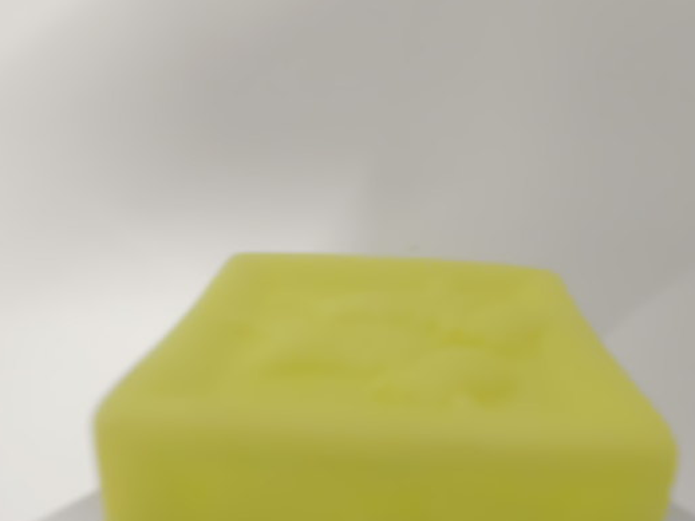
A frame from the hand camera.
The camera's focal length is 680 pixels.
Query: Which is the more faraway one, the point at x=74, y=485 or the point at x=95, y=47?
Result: the point at x=74, y=485
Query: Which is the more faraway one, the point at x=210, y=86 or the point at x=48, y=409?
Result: the point at x=48, y=409
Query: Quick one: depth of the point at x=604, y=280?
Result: 150 millimeters
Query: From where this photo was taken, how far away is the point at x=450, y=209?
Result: 147 millimeters
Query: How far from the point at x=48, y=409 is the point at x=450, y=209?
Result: 107 millimeters
